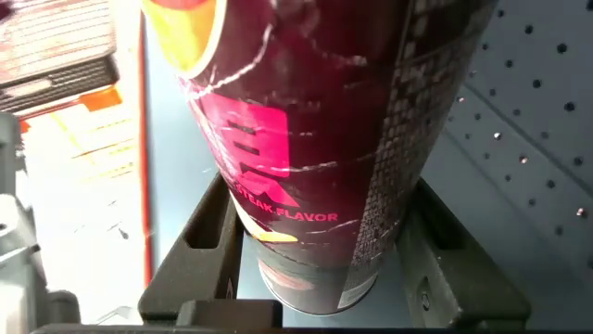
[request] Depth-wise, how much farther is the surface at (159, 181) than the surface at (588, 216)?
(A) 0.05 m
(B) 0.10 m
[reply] B
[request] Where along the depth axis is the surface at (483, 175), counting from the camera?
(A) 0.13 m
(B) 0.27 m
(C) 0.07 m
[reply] B
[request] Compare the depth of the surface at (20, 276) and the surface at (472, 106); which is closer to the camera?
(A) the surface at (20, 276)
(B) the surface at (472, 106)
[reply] B
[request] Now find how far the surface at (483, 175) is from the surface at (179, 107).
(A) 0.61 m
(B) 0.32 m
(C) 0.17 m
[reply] B
